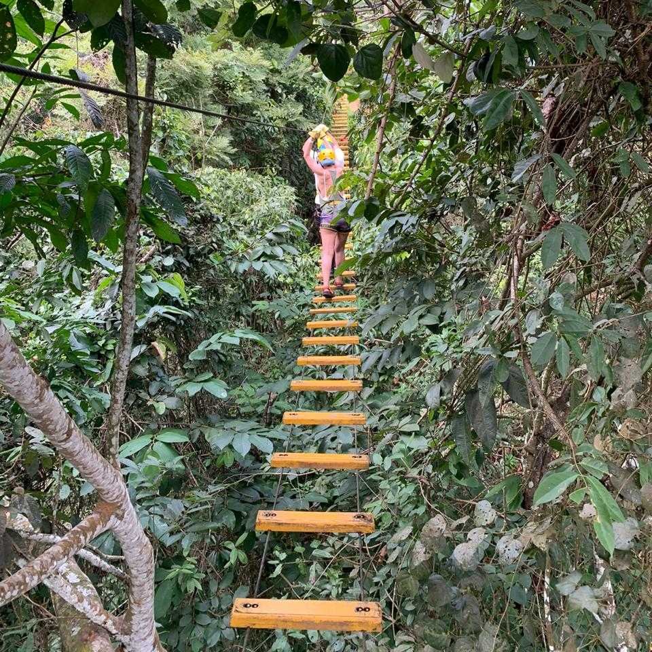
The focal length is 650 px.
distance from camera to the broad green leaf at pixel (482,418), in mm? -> 2117 millimetres.
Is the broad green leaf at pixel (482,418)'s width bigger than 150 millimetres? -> No.
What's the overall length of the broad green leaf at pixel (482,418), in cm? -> 20 centimetres.
